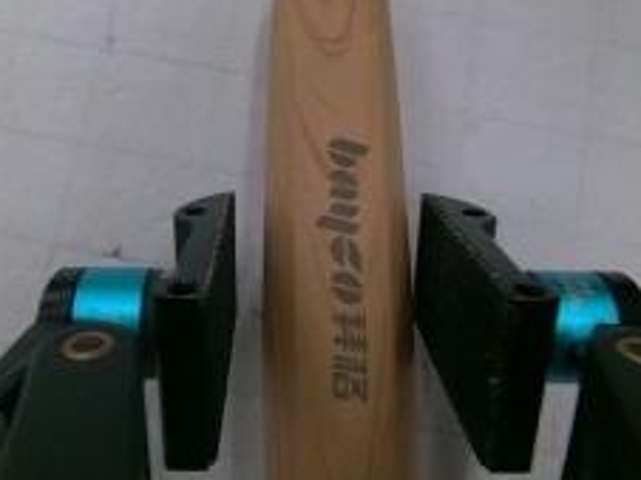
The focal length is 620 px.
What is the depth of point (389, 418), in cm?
8.7
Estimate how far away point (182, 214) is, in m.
0.093
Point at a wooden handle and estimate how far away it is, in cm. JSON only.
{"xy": [338, 285], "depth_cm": 9.0}
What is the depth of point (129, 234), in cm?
11.5
